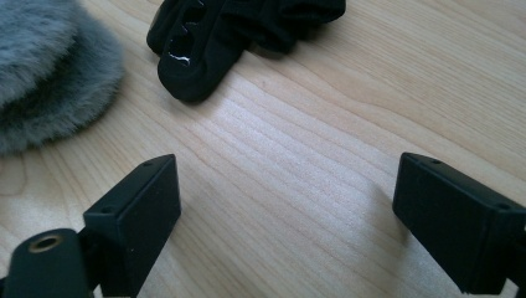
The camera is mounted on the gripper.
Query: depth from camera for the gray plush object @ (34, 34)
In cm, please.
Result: 9.8 cm
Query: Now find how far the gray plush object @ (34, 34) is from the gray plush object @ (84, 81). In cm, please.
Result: 2.1 cm
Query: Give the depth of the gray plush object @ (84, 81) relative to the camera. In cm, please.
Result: 11.0 cm
